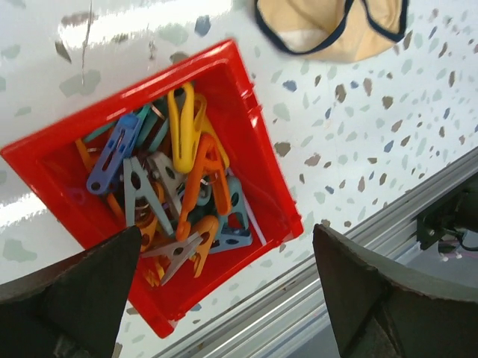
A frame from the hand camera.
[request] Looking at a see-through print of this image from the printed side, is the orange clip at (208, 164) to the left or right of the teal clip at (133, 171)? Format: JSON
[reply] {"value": "right"}
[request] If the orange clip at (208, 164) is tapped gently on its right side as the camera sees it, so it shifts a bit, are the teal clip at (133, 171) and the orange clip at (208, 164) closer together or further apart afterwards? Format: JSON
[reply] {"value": "closer together"}
